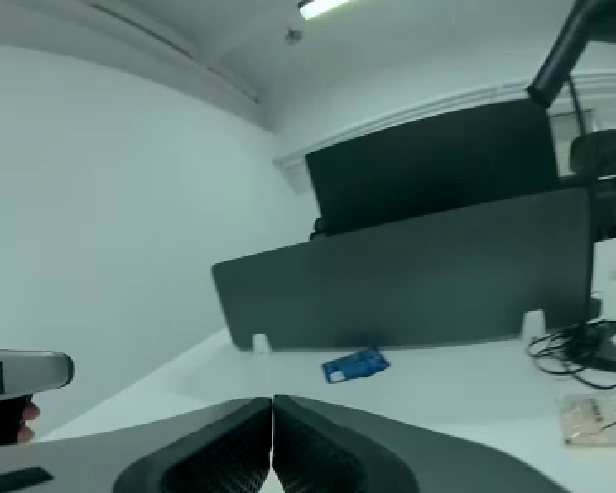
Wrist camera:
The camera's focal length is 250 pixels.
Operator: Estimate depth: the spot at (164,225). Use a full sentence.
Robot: The distance from the camera to the spot at (164,225) is 148.7 centimetres.
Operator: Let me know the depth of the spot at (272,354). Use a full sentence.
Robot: The spot at (272,354) has a depth from the camera of 58.1 centimetres.
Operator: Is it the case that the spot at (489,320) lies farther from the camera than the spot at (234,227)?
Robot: No.
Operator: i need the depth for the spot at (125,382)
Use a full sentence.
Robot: The distance between the camera and the spot at (125,382) comes out to 96.7 centimetres.
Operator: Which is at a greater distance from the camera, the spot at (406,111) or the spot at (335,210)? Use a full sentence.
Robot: Of the spot at (406,111) and the spot at (335,210), the one sitting further away is the spot at (406,111).
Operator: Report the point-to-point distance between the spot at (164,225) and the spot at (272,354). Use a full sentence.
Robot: The estimated distance from the spot at (272,354) to the spot at (164,225) is 131.3 centimetres.
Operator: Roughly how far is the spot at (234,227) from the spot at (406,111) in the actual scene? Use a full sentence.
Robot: Measured in 3D, the distance from the spot at (234,227) to the spot at (406,111) is 232.7 centimetres.
